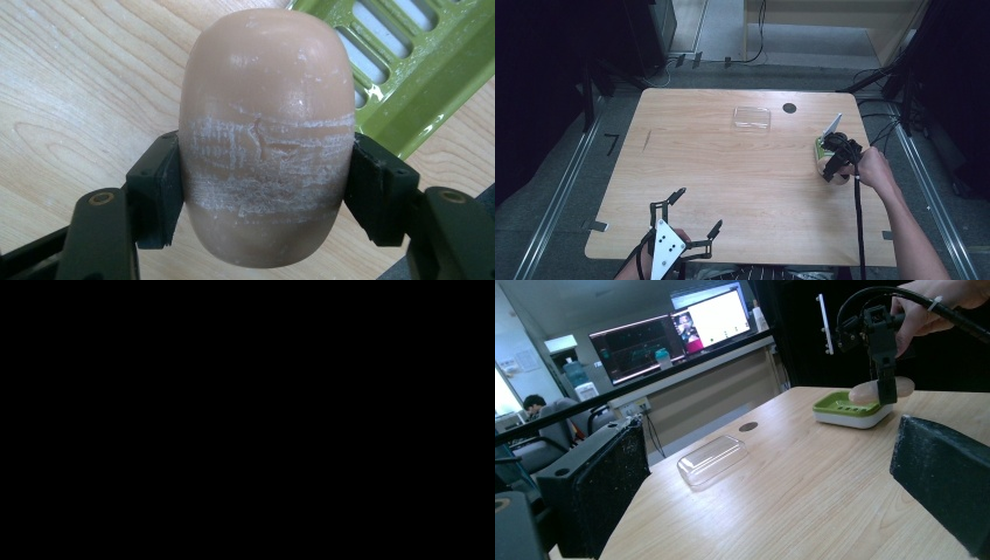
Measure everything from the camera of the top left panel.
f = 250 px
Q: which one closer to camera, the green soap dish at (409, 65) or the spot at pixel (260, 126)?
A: Going with the spot at pixel (260, 126).
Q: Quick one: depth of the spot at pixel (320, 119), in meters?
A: Somewhere near 0.070 meters.
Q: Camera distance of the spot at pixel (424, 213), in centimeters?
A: About 6.5 centimeters from the camera.
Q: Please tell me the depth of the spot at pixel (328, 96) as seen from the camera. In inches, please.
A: 2.8 inches from the camera.
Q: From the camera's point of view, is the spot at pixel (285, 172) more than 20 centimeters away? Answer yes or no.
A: No.
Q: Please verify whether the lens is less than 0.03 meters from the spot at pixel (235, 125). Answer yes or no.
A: No.
